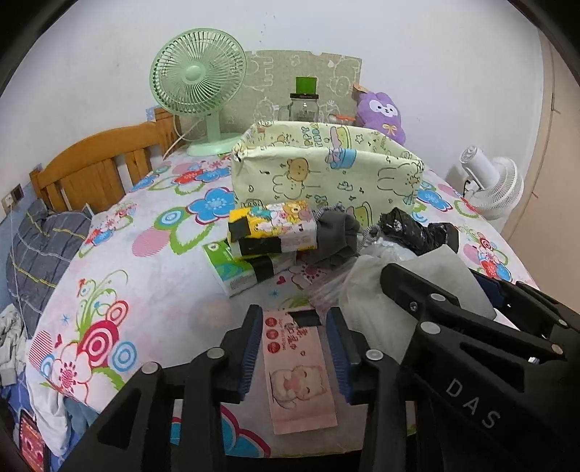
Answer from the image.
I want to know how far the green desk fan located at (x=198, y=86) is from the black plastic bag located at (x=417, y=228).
47.3 cm
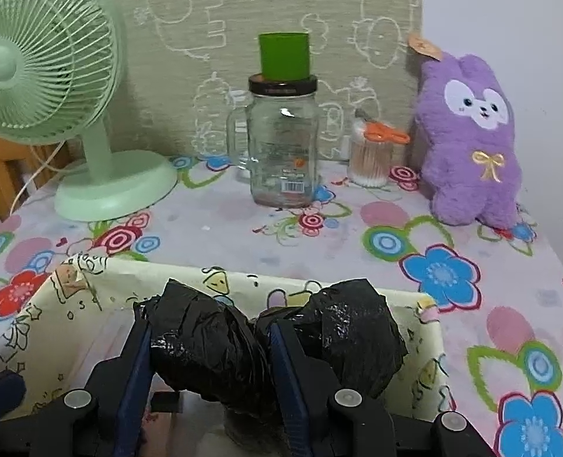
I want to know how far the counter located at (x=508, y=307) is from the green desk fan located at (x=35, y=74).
47.9 cm
